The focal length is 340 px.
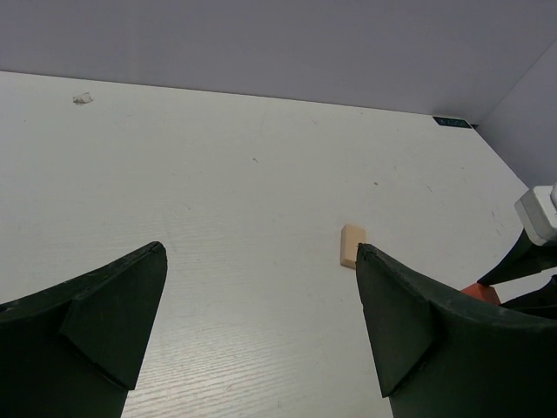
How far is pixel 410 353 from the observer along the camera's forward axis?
92 mm

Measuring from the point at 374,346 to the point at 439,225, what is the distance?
485 mm

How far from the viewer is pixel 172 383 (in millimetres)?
302

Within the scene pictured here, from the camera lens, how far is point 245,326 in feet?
1.160

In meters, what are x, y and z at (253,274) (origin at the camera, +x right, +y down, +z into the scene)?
(-0.021, 0.072, 0.394)

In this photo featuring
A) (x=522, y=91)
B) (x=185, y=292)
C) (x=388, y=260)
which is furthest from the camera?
(x=522, y=91)

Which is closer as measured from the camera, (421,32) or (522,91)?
(421,32)

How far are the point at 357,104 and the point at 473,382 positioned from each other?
712 mm

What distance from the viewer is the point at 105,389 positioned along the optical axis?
0.096m

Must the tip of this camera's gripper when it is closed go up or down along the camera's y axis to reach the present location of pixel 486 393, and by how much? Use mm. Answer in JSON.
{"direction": "down", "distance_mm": 17}

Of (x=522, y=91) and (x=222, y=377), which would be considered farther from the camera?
(x=522, y=91)

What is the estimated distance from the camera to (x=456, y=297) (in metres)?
0.086

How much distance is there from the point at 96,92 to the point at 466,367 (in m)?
0.584

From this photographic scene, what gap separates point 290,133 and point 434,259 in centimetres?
30.4

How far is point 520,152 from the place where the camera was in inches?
30.81

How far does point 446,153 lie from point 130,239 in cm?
62.9

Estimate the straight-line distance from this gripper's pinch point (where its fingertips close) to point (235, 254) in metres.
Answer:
0.259

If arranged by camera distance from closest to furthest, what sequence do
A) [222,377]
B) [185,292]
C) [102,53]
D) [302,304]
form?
1. [222,377]
2. [185,292]
3. [302,304]
4. [102,53]

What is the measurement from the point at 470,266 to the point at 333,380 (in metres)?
0.297

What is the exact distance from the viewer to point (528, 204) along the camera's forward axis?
0.264m

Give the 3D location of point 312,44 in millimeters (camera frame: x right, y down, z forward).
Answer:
(70, -287, 582)

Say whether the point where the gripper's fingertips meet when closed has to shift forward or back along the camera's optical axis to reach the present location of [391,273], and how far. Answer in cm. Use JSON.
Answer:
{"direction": "back", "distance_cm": 4.3}

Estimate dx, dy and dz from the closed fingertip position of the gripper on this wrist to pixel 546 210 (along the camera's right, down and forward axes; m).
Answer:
(0.208, -0.018, 0.099)

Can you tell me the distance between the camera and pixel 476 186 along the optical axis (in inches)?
25.77

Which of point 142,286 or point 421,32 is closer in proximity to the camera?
point 142,286

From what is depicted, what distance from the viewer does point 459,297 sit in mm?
87

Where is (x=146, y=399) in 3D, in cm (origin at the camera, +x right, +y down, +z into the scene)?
(-10.7, 15.9, 28.9)
